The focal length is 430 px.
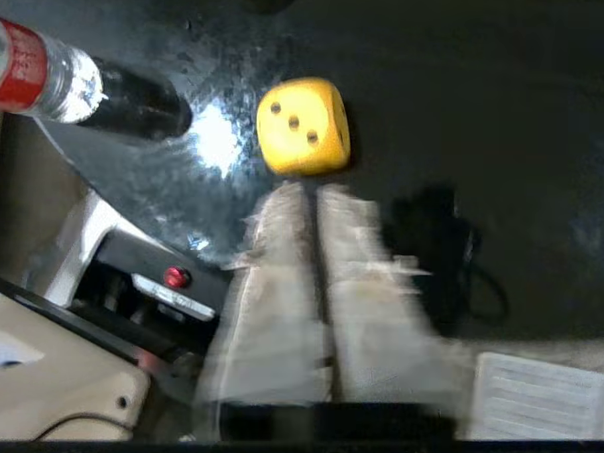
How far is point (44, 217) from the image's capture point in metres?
0.981

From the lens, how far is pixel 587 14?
0.274 meters

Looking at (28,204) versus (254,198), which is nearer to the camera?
(254,198)

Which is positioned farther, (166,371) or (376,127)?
(166,371)

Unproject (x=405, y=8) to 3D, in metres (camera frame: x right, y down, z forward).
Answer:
(0.072, -0.153, 0.304)

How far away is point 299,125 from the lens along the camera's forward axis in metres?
0.278

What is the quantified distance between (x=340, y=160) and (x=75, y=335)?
29.9 centimetres

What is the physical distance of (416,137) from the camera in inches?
12.05

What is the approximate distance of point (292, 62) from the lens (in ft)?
1.078

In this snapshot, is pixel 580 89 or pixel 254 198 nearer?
pixel 580 89

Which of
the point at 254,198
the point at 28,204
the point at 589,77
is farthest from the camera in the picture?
the point at 28,204

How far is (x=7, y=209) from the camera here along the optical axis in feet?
3.261

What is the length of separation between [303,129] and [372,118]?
65mm

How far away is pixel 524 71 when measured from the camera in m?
0.285

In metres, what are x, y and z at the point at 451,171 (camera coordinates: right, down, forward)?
(0.102, -0.038, 0.301)

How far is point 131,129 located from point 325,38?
0.186 meters

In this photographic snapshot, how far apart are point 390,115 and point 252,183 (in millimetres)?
117

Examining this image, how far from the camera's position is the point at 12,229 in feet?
3.268

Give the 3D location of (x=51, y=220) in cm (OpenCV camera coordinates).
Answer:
(-60.3, -1.4, 98.2)

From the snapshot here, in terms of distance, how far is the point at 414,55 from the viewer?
0.996 feet

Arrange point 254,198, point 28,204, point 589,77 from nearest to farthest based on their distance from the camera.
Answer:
point 589,77
point 254,198
point 28,204

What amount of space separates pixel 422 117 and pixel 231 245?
6.97 inches

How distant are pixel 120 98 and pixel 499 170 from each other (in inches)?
12.26
